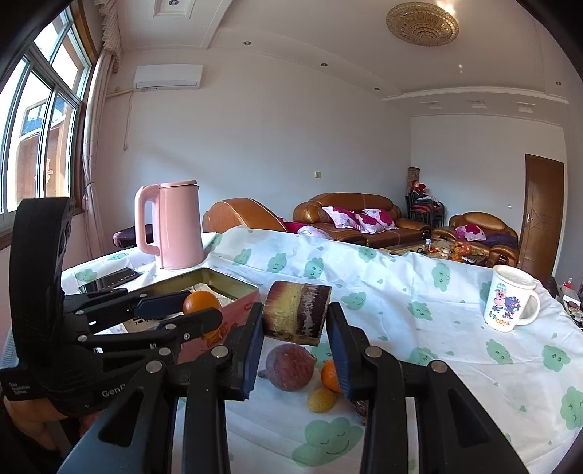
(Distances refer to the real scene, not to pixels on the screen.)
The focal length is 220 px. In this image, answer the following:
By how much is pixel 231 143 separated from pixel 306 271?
2401mm

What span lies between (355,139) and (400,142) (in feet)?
4.513

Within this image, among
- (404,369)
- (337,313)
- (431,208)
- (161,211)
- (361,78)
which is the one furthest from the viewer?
(431,208)

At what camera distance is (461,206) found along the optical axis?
3.351m

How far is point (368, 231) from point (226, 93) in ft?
8.191

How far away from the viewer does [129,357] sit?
0.266ft

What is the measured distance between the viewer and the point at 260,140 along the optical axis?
8.285ft

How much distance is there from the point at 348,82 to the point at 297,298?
13.503 ft

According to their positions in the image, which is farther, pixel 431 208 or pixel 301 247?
pixel 431 208

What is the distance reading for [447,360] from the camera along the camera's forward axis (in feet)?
0.708

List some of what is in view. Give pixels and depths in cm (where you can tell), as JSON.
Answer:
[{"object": "white printed mug", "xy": [508, 303]}, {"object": "round reddish-brown fruit", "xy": [290, 366], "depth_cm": 19.1}, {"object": "tall pink kettle", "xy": [171, 224], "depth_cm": 48.2}]

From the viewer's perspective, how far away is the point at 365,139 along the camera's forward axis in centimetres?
337.8

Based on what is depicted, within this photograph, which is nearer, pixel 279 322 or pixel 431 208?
pixel 279 322

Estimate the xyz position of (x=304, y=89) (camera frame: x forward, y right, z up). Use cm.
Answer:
(260.9, 15.2, 231.8)

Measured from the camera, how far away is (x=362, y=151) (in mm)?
3391

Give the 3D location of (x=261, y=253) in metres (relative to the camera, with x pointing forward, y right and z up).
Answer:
(0.559, -0.082, -0.005)

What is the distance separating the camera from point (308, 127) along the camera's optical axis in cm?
280.5

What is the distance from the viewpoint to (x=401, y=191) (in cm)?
414.1
